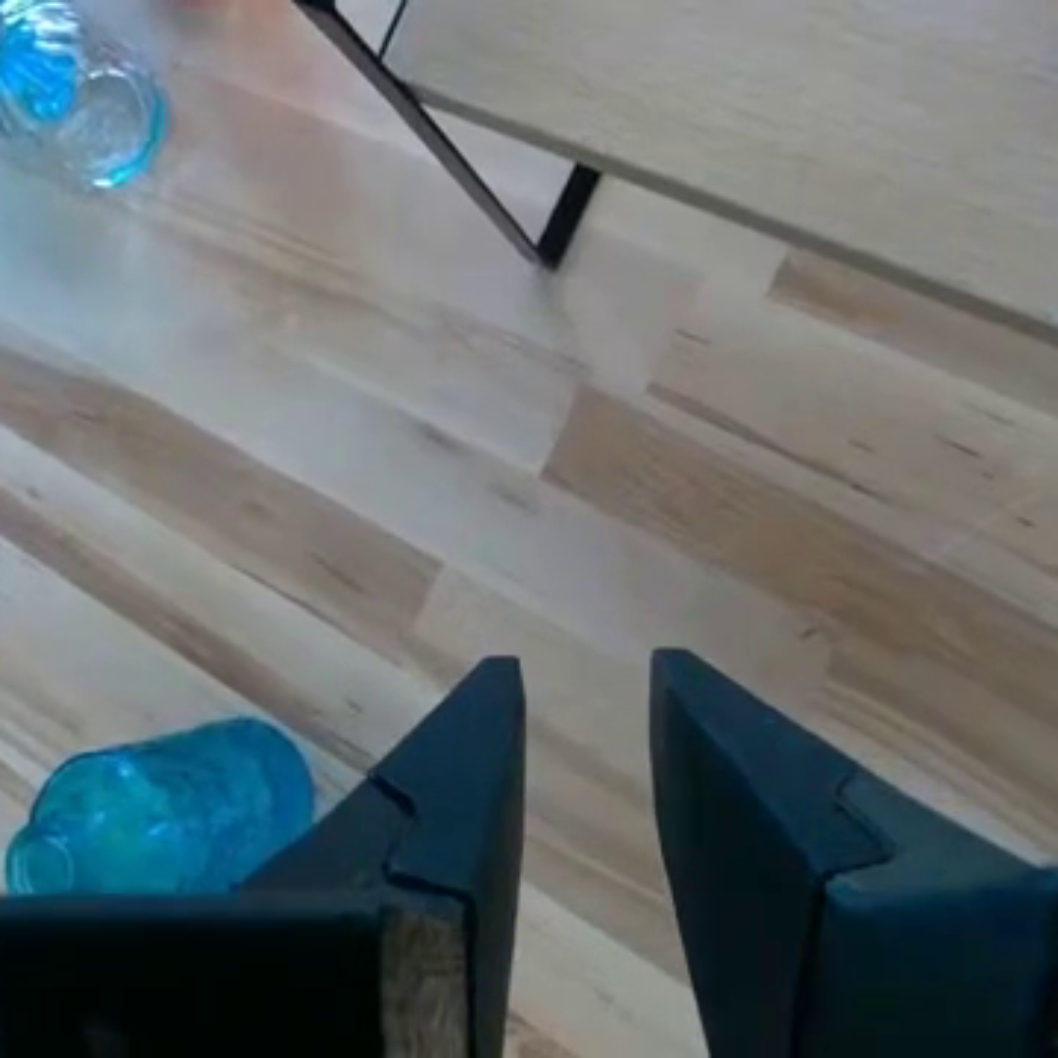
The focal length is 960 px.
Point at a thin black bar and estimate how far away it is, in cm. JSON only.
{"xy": [545, 251], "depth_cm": 35.2}
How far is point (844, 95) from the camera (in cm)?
18.1
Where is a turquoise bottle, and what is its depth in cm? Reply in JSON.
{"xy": [166, 812], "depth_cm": 30.1}
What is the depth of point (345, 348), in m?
0.378
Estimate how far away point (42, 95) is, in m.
0.375
